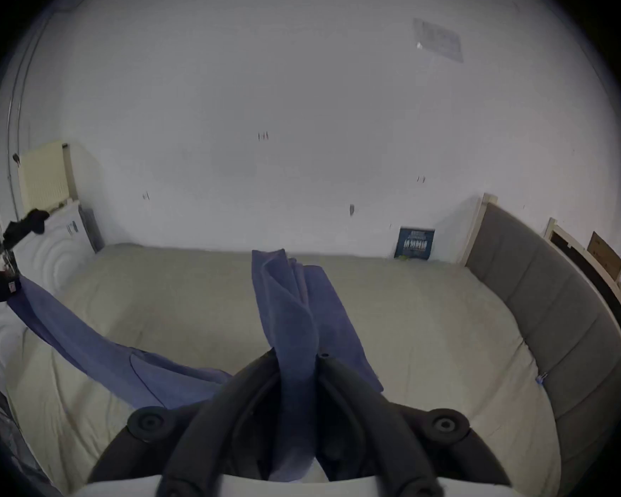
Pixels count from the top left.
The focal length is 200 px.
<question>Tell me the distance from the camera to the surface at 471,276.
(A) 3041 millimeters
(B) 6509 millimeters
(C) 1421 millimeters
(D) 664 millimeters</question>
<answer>D</answer>
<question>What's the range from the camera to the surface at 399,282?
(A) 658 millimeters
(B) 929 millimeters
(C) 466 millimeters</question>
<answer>A</answer>
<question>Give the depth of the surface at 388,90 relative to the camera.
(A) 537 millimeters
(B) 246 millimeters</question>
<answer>A</answer>
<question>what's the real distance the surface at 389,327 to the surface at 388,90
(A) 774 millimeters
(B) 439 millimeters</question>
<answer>A</answer>
